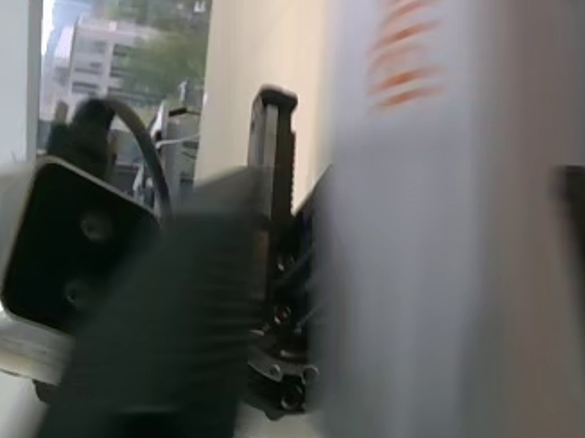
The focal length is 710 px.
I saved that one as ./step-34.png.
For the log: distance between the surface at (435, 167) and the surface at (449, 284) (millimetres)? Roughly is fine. 17 millimetres
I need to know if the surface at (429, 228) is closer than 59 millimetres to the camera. no
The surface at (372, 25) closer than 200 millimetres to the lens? yes
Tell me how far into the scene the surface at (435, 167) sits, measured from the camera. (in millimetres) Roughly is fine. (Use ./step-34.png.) 96 millimetres
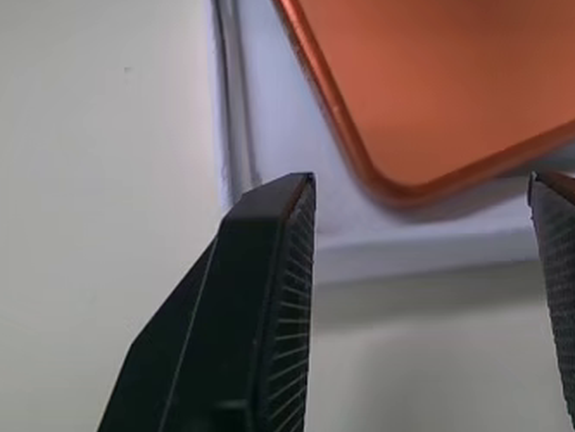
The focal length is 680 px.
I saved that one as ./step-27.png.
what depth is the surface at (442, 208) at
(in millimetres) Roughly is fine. 142 millimetres
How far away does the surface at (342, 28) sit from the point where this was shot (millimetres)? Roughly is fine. 136 millimetres
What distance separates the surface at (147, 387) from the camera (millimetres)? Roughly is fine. 64 millimetres
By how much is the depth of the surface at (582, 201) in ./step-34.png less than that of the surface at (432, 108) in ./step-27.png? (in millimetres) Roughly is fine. 46 millimetres
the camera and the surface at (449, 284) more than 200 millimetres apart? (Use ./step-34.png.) no
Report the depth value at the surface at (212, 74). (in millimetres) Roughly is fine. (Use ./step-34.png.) 752 millimetres
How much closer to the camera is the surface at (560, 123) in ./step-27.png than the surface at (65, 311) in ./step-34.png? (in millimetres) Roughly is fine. 43 millimetres
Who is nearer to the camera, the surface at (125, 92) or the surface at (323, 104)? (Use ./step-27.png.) the surface at (323, 104)
